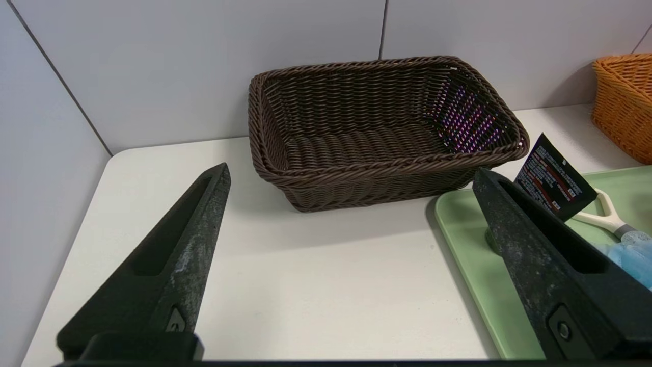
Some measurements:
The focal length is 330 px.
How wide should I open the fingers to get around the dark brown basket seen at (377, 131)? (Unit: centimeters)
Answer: 19.2cm
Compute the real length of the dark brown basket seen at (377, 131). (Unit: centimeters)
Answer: 29.4cm
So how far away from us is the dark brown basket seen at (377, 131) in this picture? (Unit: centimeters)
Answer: 49.4cm
